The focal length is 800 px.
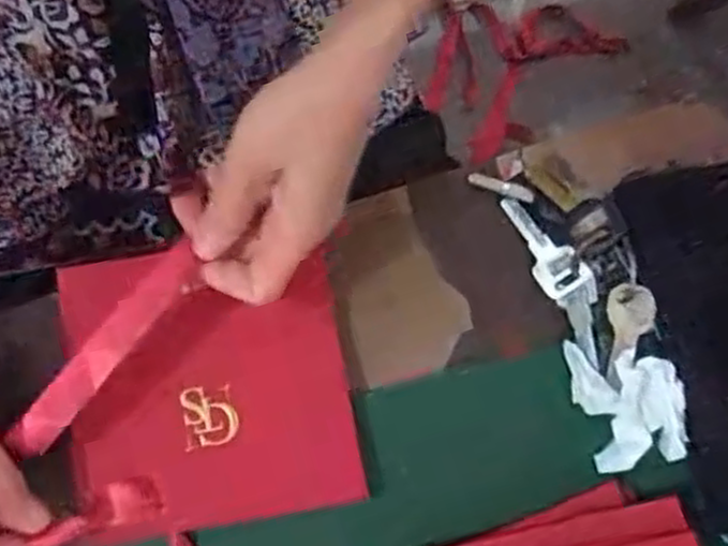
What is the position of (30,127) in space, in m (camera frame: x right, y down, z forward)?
(-0.220, -0.096, 0.501)

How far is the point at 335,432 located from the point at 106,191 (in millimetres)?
266

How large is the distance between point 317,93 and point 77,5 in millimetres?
203

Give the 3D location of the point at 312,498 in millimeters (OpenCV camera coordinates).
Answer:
(-26, 108, 395)

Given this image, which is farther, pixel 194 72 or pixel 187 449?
pixel 194 72

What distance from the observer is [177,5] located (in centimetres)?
45.9

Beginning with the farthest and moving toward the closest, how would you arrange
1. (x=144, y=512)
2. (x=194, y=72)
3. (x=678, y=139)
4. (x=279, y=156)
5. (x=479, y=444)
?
1. (x=678, y=139)
2. (x=194, y=72)
3. (x=479, y=444)
4. (x=144, y=512)
5. (x=279, y=156)

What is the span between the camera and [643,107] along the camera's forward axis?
3.417ft

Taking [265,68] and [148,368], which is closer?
[148,368]

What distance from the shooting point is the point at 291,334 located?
414 mm

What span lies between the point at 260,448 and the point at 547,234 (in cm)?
19.2

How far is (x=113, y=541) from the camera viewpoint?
1.235ft

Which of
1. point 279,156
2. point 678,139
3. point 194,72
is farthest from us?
point 678,139

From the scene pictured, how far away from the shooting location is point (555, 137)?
1.03 metres

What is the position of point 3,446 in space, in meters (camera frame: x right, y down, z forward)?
(-0.163, 0.079, 0.350)

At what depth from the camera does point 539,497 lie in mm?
427

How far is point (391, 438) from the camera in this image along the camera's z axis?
44.3cm

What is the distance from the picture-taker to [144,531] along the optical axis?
38.0 centimetres

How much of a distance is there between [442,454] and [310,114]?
0.20m

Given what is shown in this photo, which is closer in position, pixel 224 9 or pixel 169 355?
pixel 169 355

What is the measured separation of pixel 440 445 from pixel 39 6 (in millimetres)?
337

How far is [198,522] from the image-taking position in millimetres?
387

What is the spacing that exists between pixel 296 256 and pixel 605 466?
196 mm
